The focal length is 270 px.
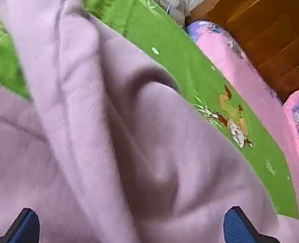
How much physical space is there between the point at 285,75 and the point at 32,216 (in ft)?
5.87

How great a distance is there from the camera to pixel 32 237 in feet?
0.30

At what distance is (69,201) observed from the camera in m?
0.14

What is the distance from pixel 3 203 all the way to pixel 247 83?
45.30 inches

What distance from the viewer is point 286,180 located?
57.0cm

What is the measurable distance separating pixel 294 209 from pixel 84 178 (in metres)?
0.56

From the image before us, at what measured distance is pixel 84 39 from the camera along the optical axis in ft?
0.55

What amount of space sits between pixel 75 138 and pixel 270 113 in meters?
1.28

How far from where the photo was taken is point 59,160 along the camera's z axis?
0.15m

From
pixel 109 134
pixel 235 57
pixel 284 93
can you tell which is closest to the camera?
pixel 109 134

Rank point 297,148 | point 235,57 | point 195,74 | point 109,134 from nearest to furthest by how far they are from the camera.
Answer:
point 109,134
point 195,74
point 235,57
point 297,148

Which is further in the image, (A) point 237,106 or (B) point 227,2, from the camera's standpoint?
(B) point 227,2

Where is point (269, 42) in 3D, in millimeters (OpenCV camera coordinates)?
(720, -481, 1454)

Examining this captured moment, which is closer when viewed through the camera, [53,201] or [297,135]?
[53,201]

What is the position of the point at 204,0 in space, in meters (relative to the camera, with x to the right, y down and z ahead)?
(0.332, -0.723, 1.474)

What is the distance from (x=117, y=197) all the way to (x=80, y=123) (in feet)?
0.15

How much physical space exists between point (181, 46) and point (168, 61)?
0.263ft

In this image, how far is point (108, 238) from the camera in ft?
0.44

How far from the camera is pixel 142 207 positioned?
0.16m

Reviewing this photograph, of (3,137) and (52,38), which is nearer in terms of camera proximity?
(3,137)

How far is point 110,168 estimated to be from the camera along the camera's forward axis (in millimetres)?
141

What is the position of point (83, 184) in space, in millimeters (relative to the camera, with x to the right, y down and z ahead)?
(-35, 34, 139)

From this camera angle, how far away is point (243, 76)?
1153 mm
